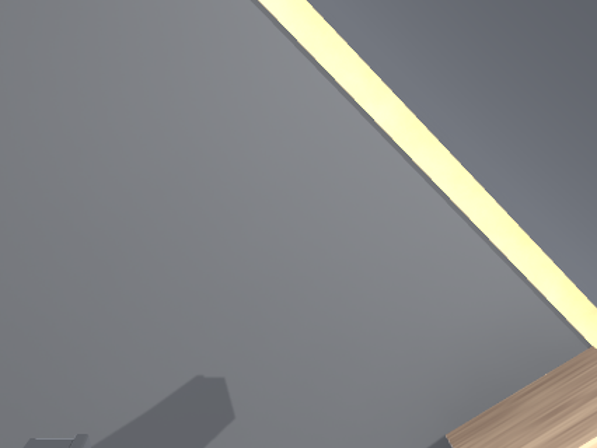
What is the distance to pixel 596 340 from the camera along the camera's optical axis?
104.0 centimetres

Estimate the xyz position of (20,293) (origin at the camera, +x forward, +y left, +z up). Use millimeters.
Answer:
(229, 81, -20)

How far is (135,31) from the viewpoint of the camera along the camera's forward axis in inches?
8.57

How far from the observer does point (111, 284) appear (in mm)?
231

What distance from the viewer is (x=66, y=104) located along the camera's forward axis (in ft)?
0.720

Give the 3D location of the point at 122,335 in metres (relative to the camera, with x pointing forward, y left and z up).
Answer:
(0.235, 0.053, -0.034)

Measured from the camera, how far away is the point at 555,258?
967 millimetres

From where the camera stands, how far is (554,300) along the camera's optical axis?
3.344 ft

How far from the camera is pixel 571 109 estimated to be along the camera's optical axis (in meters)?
0.468

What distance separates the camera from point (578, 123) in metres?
0.478

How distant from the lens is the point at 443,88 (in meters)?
0.701

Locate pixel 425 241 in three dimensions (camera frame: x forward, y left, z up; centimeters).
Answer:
(24.1, -4.1, -0.6)
